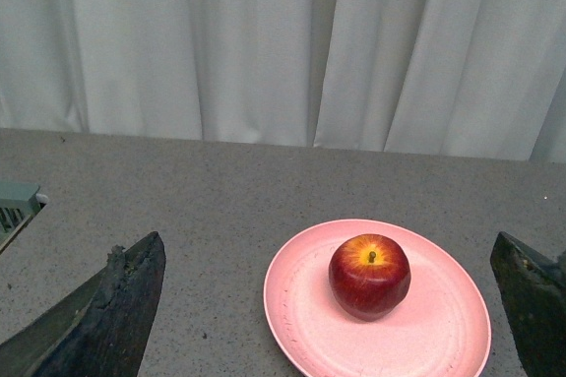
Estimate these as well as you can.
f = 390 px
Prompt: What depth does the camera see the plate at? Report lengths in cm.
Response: 37.1 cm

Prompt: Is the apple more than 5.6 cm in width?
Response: yep

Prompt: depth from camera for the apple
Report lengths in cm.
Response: 36.9 cm

